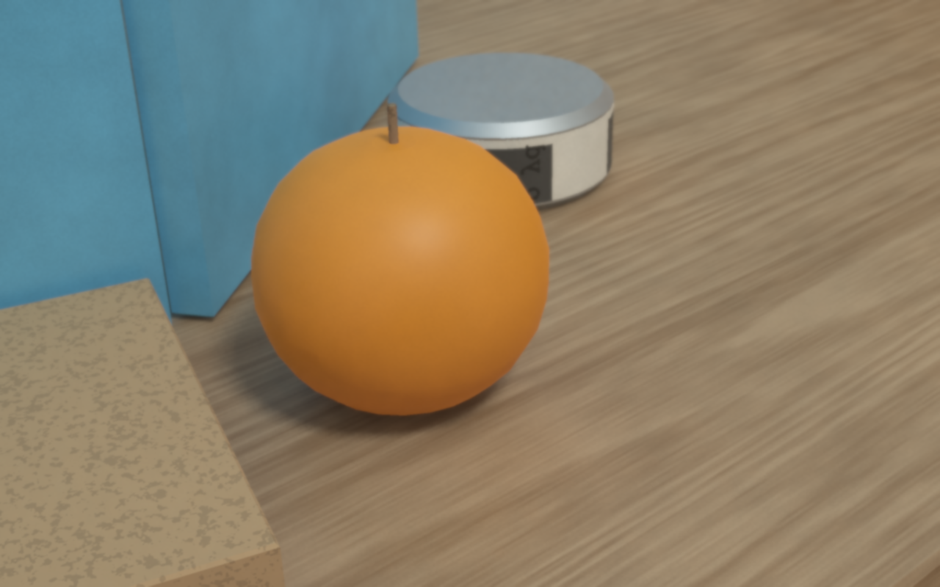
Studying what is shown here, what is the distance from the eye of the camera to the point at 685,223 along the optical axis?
447 mm

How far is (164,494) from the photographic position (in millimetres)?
284

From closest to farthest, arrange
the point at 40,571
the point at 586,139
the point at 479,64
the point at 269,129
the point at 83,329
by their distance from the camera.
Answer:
the point at 40,571, the point at 83,329, the point at 269,129, the point at 586,139, the point at 479,64

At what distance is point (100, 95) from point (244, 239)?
76 mm

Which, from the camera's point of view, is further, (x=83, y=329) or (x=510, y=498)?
(x=83, y=329)

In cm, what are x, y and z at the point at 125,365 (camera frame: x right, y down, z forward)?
(-9.1, 1.9, 33.2)

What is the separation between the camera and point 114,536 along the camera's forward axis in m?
0.272

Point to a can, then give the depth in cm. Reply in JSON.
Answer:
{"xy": [519, 117], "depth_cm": 44.5}

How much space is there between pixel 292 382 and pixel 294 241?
0.064 m

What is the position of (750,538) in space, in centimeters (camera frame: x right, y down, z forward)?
(6.6, 5.8, 29.9)

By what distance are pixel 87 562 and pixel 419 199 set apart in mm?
113

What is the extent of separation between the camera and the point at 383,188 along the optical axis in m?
0.309

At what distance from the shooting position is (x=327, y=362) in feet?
1.033

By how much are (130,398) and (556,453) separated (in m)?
0.110

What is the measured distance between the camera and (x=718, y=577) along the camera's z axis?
0.287 meters

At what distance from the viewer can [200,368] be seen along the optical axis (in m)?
0.370

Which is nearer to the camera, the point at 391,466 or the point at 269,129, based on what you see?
the point at 391,466

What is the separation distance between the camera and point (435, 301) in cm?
30.5
